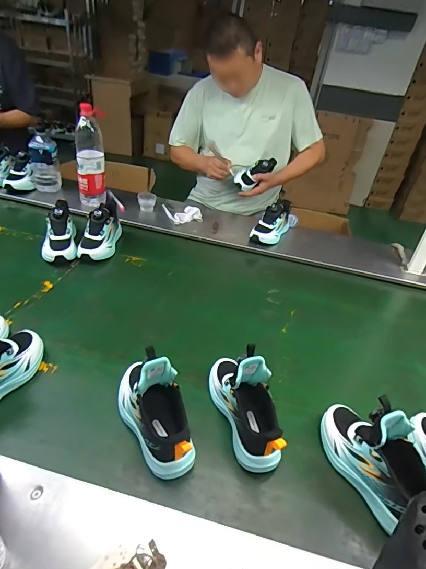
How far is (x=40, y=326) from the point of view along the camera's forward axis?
75.4 cm

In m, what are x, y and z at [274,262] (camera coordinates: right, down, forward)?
(0.189, -0.067, 1.083)

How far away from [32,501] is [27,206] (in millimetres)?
1026

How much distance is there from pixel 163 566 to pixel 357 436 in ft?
1.09

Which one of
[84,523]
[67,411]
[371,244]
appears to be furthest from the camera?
[371,244]

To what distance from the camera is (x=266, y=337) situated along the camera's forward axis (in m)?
0.80

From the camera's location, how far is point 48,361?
2.258ft

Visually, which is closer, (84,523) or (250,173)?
(84,523)

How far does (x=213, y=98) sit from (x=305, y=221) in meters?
0.77

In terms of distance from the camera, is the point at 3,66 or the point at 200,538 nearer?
the point at 200,538

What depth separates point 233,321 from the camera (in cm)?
89.0

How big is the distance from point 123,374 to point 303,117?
3.767 feet

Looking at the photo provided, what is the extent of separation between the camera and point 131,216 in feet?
3.92

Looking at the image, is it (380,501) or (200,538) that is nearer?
(200,538)

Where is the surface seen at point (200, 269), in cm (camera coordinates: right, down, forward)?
(-3.6, -4.5, 103.9)

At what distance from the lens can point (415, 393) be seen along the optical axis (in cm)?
74.3

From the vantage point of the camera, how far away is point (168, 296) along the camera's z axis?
904 mm

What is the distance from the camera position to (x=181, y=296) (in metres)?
0.91

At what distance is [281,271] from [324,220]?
893mm

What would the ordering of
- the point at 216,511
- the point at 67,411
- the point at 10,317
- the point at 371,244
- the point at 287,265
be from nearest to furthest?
the point at 216,511 < the point at 67,411 < the point at 10,317 < the point at 287,265 < the point at 371,244

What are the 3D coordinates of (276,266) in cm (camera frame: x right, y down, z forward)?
(19.5, -5.3, 107.3)

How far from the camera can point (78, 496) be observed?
469mm

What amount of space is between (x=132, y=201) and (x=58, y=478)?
945mm
